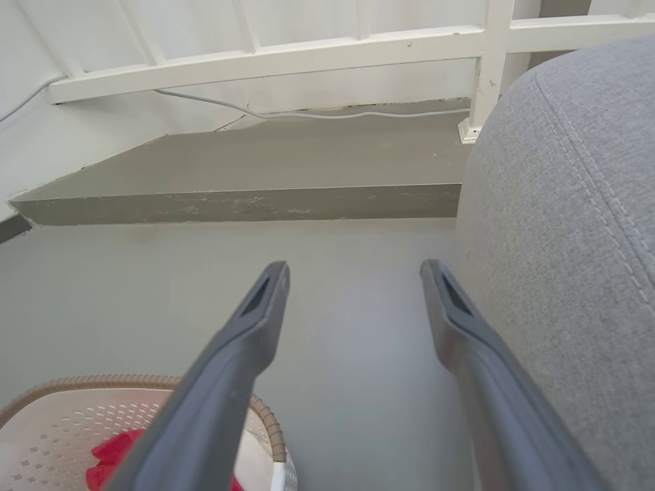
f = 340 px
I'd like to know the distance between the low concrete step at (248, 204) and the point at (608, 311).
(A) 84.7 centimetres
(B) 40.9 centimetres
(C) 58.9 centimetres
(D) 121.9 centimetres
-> C
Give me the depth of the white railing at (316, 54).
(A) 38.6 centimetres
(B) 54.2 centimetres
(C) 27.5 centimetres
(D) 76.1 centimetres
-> B
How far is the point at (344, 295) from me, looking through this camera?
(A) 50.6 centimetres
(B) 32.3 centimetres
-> A
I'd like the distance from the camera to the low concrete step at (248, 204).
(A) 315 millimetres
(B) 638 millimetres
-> B
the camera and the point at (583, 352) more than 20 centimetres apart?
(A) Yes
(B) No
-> B
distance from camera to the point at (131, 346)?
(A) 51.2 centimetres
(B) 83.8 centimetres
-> A
